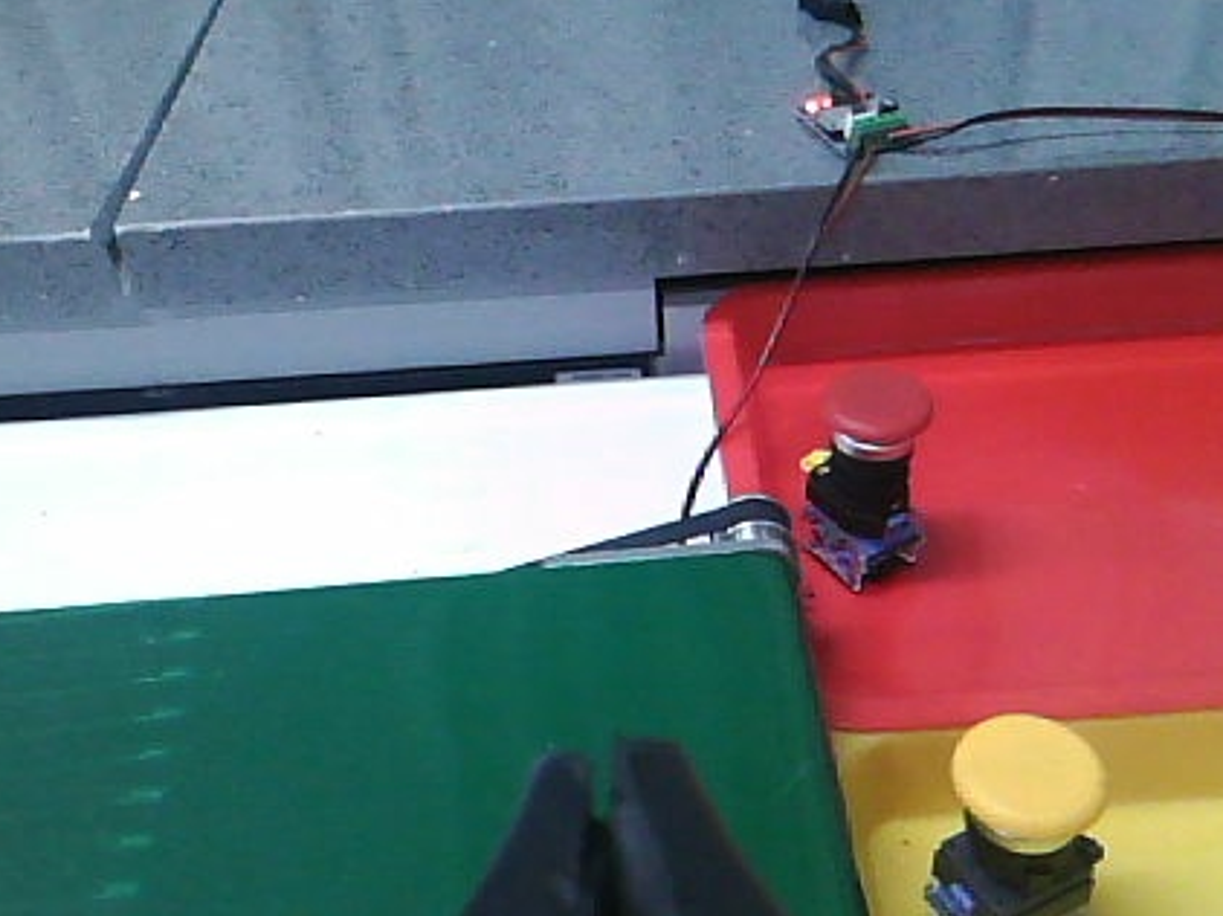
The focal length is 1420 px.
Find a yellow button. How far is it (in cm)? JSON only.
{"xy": [1024, 772], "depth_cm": 35.8}
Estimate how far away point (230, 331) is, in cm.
61.7
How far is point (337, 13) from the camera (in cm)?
73.7
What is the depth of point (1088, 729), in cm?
42.6
